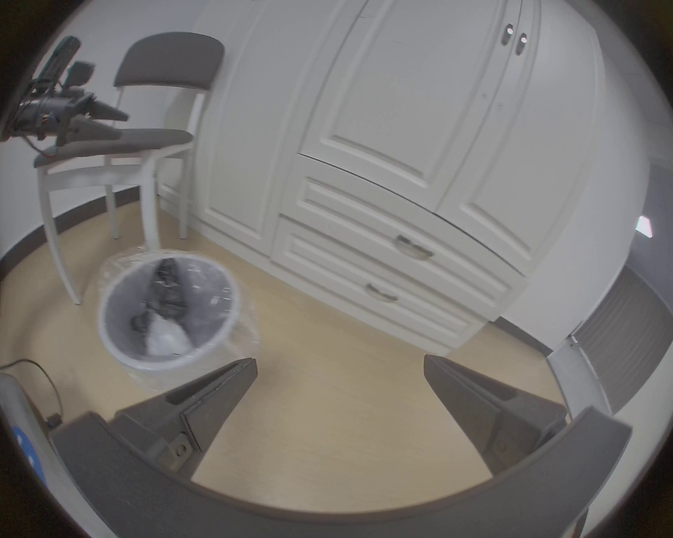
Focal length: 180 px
How far away from the viewer does point x=440, y=244 sit? [centimetres] Leave out the unit. 44.0
I need to know if point x=396, y=140 is closer than 20 cm to the camera. (Y/N) N
What is the distance between the camera and point x=342, y=386? [centimetres] Leave out the unit. 44.4
Can you tell how far point x=429, y=119 is from the camera? [centimetres] Leave out the unit. 32.3
Where along the depth axis is point x=377, y=119, counting from the camera? [centimetres] Leave out the unit. 35.7
How far away from the viewer does point x=360, y=215 sit? [centimetres] Leave out the unit. 46.6
Depth of point x=313, y=405 from the viewer? [centimetres] Leave out the unit. 37.7
